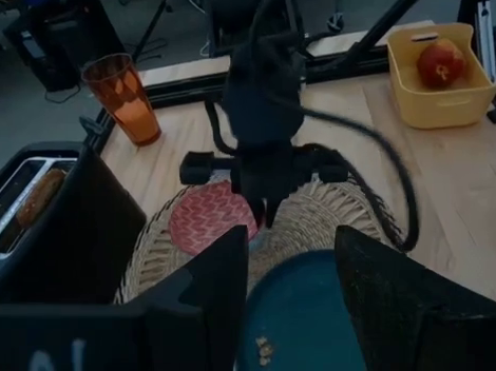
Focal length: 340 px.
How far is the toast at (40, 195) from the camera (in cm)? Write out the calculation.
True size ≈ 7.7 cm
Endpoints: (20, 225), (59, 169)
Size in pixels = √((59 - 20)² + (225 - 169)²) = 68 px
Distance from the camera = focal length · true size / size in pixels = 340 · 7.7 / 68 = 38.5 cm
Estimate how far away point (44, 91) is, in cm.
294.8
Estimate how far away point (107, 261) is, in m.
0.45
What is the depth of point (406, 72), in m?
0.65
